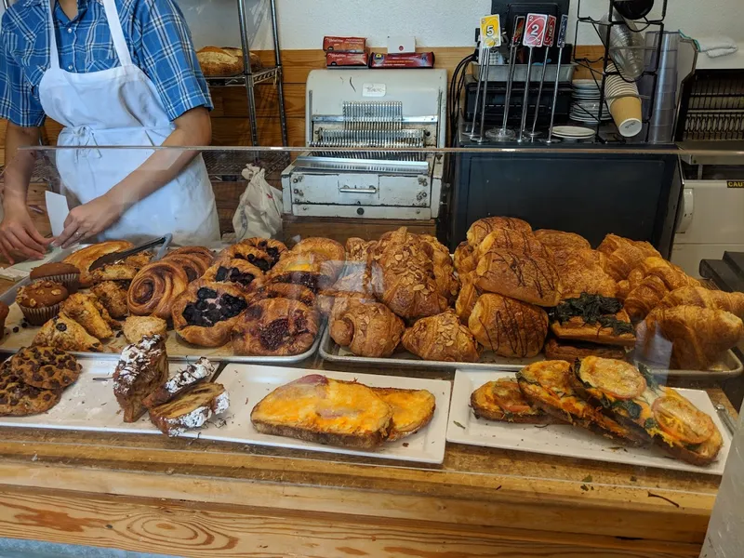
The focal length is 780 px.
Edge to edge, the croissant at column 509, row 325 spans 7.6 cm.
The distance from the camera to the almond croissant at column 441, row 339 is 107.0 cm.
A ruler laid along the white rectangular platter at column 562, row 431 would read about 34.2 cm.
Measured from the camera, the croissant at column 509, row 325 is 105.4 cm away.
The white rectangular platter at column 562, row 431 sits 96.7 cm from the camera.
